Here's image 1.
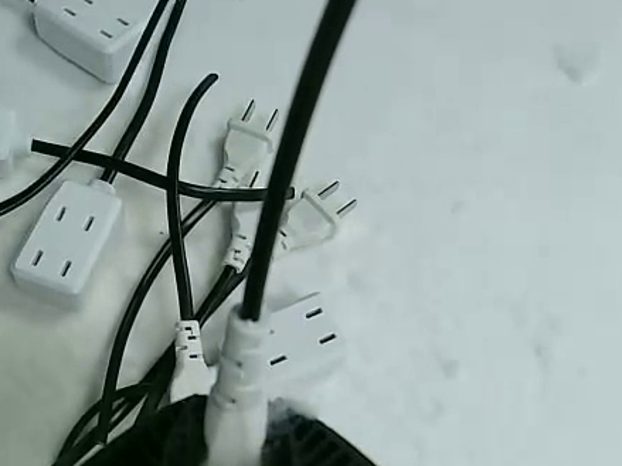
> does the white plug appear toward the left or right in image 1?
left
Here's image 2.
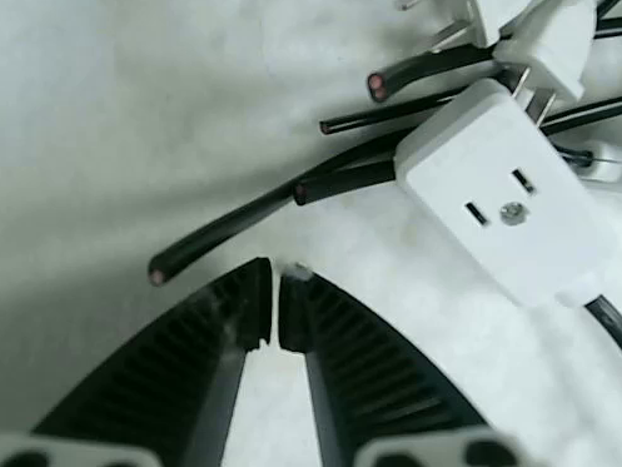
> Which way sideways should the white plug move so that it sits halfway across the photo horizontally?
left
